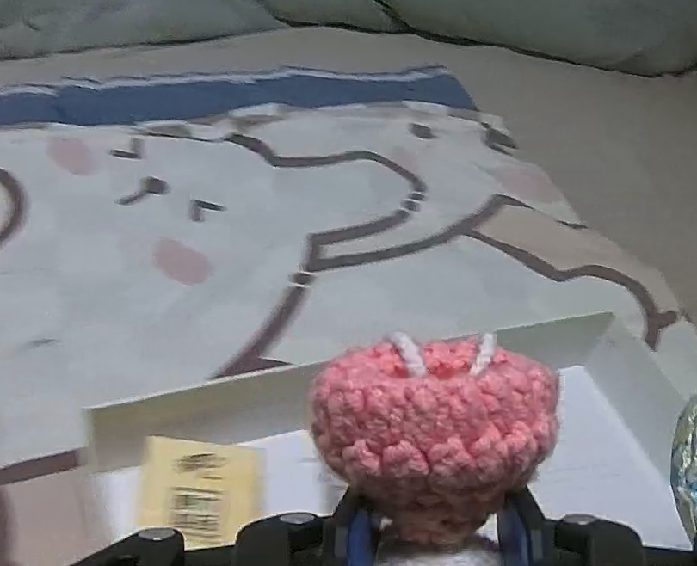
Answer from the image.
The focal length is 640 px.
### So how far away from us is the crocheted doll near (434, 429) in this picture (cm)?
Around 11.8 centimeters

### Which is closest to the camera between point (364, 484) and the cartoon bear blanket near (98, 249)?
Point (364, 484)

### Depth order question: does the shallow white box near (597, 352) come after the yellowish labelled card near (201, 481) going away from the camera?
Yes

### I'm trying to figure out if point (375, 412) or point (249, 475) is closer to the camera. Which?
Point (375, 412)

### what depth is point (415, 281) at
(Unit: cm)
Around 43.5 centimeters

